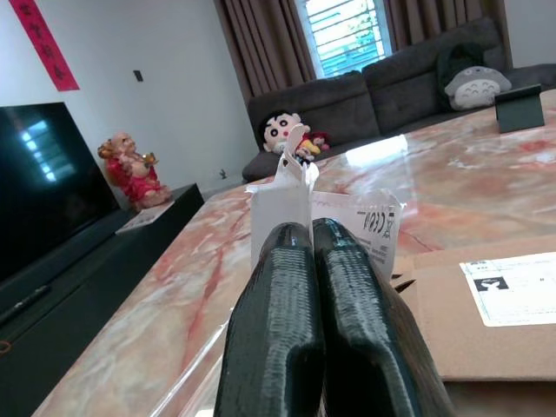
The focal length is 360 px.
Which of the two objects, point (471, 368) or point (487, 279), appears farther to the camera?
point (487, 279)

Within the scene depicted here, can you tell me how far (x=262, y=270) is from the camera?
0.067 meters

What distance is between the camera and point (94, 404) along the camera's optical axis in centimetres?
32.7

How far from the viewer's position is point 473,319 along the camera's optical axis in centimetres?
24.4

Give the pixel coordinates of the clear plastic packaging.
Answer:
(205, 375)

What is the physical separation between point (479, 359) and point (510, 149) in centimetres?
44.2

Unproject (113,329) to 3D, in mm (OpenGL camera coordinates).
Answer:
(-216, -157, -453)

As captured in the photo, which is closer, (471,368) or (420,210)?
(471,368)

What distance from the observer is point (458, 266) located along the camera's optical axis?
12.07 inches

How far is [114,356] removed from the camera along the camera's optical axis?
0.393 meters

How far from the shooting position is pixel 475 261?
30.7 cm

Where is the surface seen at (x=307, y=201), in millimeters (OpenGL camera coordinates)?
(9, 2, -111)

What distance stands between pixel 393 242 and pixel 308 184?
0.110 ft

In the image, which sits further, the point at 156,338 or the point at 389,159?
the point at 389,159

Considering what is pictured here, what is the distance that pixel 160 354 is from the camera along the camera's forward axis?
1.189 ft

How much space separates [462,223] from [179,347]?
13.14 inches

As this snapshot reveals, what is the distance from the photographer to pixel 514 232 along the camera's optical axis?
34.2 cm

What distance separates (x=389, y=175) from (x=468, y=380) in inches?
17.68
